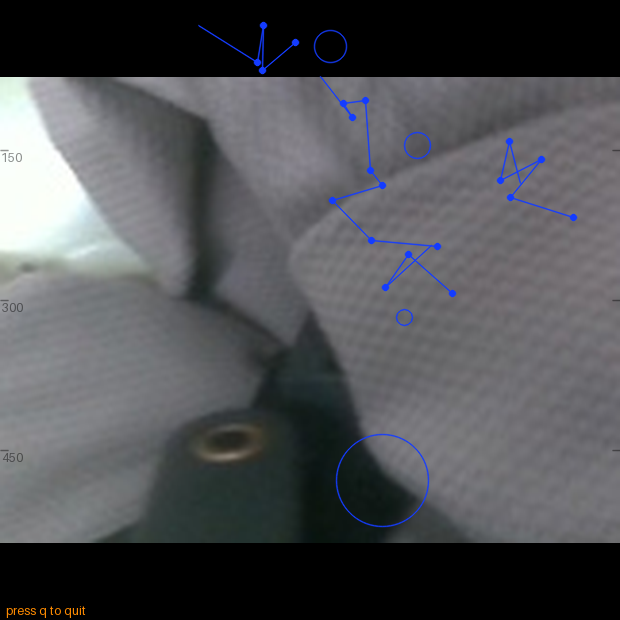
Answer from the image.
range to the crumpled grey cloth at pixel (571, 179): 2.5 inches
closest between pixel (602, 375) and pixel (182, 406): pixel (602, 375)
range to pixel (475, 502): 2.6 inches
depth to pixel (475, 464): 2.6 inches
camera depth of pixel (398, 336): 2.7 inches
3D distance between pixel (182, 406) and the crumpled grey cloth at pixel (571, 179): 2.0 inches
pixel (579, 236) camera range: 2.4 inches
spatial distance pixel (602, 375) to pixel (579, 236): 0.4 inches
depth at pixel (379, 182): 2.7 inches
